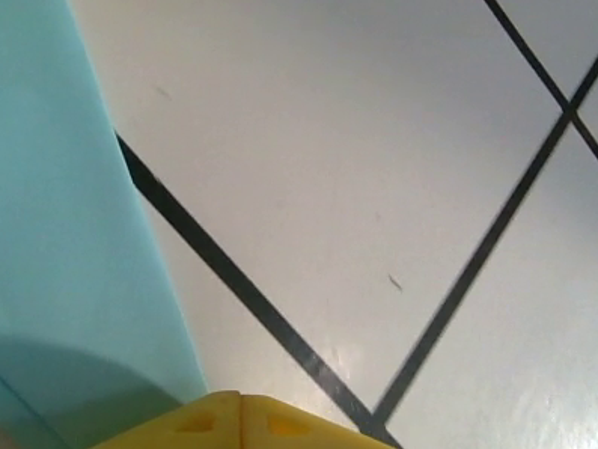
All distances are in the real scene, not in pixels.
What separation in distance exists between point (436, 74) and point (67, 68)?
0.08 m

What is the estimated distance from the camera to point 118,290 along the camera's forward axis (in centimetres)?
8.9

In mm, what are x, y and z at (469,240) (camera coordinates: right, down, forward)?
(36, 3, 134)

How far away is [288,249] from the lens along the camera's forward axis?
0.11 meters

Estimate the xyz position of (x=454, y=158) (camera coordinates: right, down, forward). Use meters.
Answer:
(0.034, -0.015, 0.136)

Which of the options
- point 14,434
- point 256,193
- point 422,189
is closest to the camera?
point 14,434

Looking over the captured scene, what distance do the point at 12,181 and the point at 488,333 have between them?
0.10 metres

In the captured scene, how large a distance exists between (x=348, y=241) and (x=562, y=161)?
0.235 ft

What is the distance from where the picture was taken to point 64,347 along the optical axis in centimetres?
8.3

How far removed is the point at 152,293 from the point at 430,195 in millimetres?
65

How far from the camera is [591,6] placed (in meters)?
0.18

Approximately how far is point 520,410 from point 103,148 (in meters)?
0.10

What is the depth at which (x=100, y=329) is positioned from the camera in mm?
86

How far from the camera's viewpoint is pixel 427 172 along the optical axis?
5.15 inches

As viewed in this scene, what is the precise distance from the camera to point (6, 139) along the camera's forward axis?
0.08 metres

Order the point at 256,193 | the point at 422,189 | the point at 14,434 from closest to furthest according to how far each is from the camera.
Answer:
1. the point at 14,434
2. the point at 256,193
3. the point at 422,189

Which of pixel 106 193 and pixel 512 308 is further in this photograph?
pixel 512 308

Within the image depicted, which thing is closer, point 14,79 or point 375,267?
point 14,79

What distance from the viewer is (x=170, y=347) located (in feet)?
0.31

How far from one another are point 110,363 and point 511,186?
10.1 centimetres

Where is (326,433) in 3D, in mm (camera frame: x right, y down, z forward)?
(3, 27, 80)

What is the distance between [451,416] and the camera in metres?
0.12

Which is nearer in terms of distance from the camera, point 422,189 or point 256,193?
point 256,193
